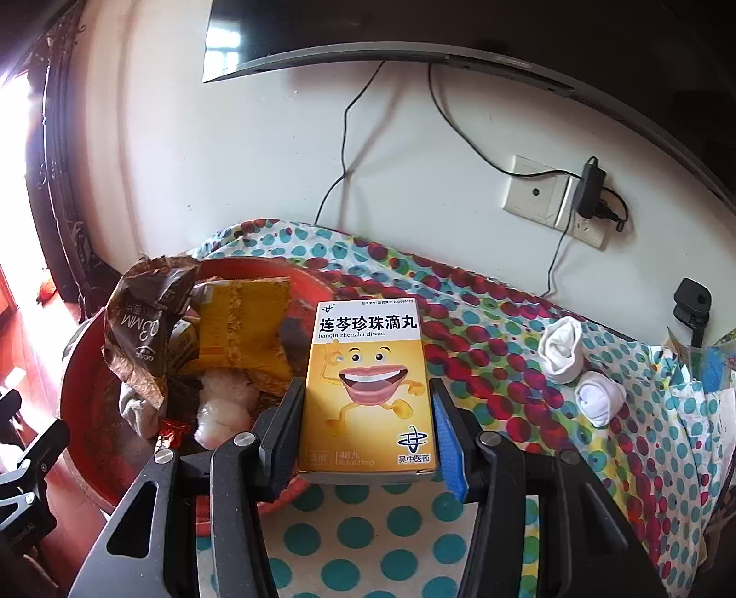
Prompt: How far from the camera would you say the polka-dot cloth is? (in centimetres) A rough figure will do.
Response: Close to 38cm.

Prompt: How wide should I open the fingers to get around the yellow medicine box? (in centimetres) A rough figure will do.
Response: Close to 5cm.

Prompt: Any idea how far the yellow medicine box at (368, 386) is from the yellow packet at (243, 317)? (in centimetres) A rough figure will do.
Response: approx 16cm

